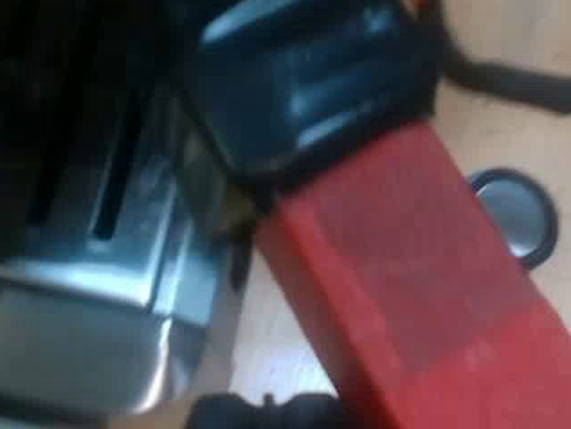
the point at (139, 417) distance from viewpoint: 0.241 m
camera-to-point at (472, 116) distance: 0.332 m
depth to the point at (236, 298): 0.280 m
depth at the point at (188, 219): 0.251 m
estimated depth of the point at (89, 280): 0.241 m
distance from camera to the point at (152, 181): 0.250 m
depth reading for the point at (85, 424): 0.239 m
